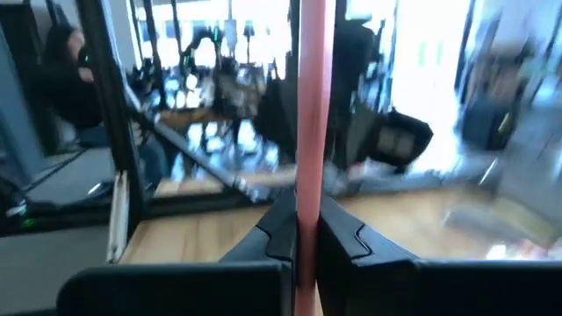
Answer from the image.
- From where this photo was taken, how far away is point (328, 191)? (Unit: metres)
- 0.630 m
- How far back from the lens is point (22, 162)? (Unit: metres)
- 2.607 m
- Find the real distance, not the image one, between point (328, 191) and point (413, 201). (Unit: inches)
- 7.1 in
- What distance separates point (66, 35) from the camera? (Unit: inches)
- 84.2 in
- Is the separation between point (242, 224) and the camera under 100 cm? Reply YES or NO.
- YES
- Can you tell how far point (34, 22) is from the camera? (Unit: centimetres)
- 282.3 cm
